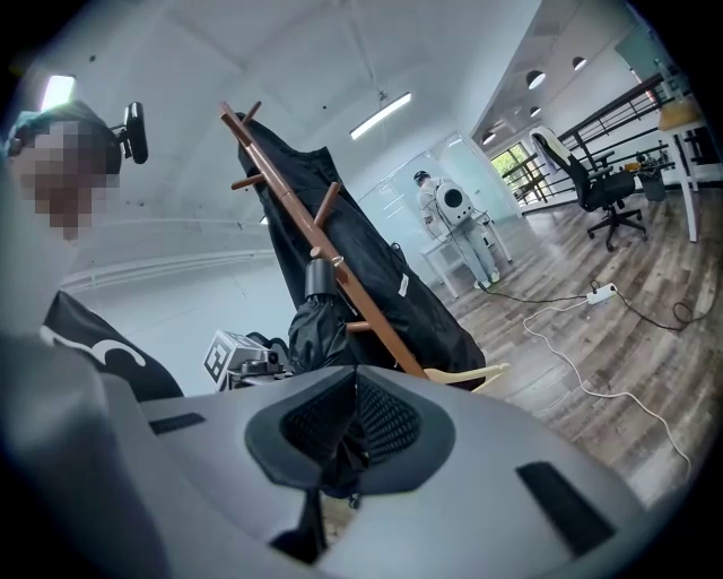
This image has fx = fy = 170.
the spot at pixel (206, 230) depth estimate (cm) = 251
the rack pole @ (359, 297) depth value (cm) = 31
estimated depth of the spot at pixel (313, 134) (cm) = 249
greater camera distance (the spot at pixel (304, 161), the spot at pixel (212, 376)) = spot at pixel (304, 161)
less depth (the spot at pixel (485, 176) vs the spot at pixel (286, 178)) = spot at pixel (286, 178)
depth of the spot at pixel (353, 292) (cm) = 31
